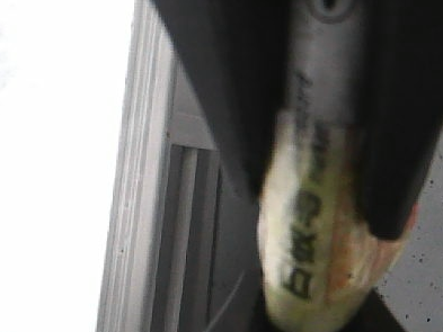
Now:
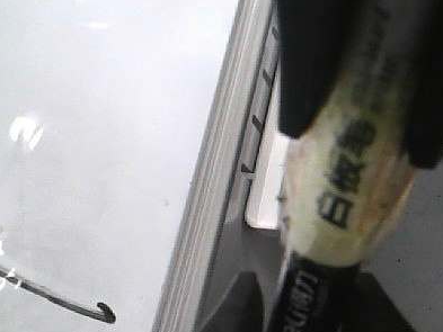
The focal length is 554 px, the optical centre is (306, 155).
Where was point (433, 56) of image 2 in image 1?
on the gripper
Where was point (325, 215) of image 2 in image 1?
moved
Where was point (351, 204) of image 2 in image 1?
moved
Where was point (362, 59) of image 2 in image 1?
moved
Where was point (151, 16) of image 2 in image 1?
out of view
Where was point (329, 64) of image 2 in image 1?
moved
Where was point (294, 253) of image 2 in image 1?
moved
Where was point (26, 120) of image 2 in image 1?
out of view
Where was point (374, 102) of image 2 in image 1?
moved
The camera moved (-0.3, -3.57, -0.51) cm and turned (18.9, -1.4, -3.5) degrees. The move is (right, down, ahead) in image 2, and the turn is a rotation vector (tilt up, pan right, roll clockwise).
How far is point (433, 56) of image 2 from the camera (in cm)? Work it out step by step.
Same point in image 1: it moves with the camera, so can't triangulate
Depth by eye ≈ 7.9 cm
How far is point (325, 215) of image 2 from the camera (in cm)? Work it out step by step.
Same point in image 1: it moved, so can't triangulate
Depth by eye ≈ 9.5 cm
